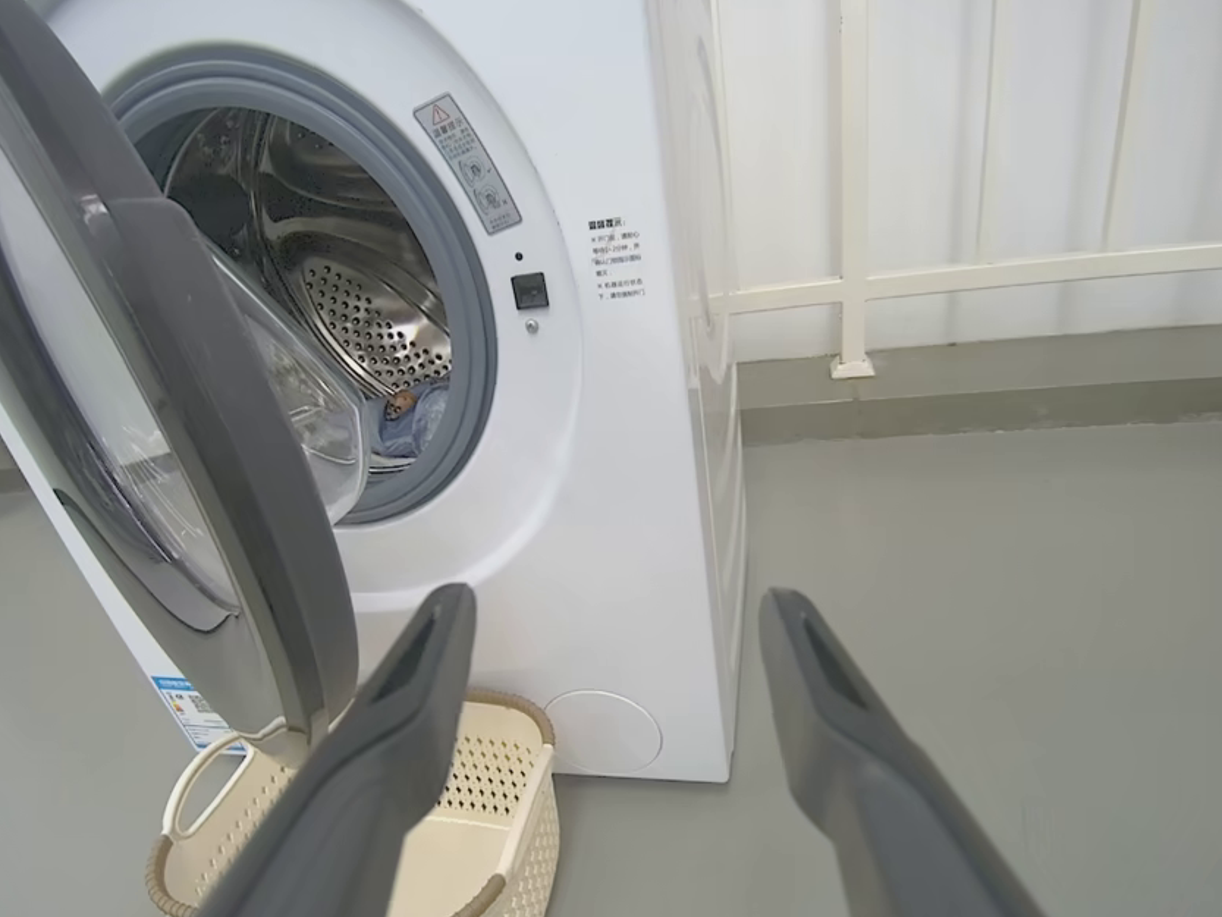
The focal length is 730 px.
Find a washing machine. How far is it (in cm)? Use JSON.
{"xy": [292, 198], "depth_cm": 75.9}
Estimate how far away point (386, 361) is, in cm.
83.5
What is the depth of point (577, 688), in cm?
58.3
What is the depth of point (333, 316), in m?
0.827
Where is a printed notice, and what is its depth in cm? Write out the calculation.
Location: (612, 235)
Edge pixels: (612, 217), (621, 298)
Size in the image = sqrt((621 - 612)^2 + (298 - 217)^2) = 81 px
Physical size ≈ 4.4 cm
Depth = focal length * physical size / size in the image = 730 * 4.4 / 81 = 39.7 cm
